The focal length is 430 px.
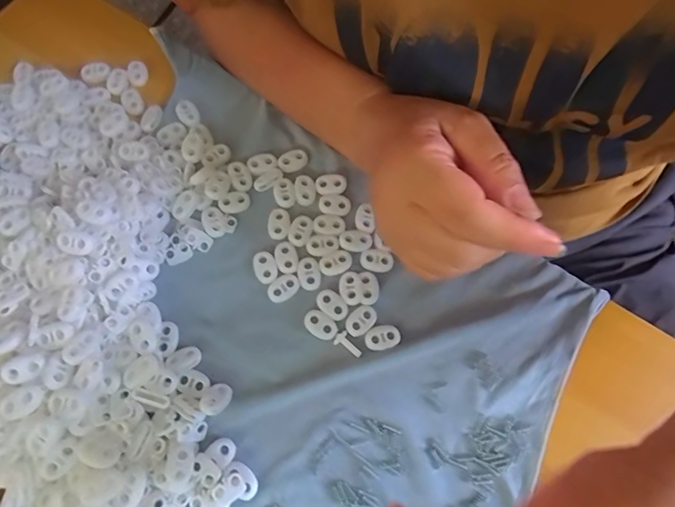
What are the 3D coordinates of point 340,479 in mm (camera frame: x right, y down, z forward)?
(1, 133, 253)

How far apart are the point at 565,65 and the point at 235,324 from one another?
0.235 metres

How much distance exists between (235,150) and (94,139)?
101mm

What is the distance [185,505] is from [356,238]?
19.2 cm

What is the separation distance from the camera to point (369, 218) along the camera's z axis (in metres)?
0.304

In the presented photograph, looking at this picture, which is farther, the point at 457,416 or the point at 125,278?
the point at 457,416

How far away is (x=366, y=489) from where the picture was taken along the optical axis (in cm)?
25.4

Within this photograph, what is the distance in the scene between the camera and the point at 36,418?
0.707 feet

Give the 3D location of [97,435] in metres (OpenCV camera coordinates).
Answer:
(-0.133, 0.101, 0.225)

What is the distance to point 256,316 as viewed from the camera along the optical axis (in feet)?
0.915

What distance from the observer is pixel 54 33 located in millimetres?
374

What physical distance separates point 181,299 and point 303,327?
0.083 meters

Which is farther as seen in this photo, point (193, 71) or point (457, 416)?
point (193, 71)

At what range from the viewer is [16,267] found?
0.248 meters

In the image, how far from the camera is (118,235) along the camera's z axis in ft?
0.851

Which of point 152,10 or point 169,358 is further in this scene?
point 152,10

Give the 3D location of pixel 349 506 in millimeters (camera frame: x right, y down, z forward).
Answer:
(6, 146, 249)

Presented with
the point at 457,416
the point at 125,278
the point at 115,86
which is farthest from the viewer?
the point at 115,86

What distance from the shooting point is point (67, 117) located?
0.976 ft

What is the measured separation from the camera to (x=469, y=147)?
0.704 ft

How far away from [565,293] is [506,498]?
0.136 m

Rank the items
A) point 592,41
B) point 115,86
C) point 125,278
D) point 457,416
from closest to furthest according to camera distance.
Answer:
point 592,41 → point 125,278 → point 457,416 → point 115,86

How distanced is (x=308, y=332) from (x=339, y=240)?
0.217ft
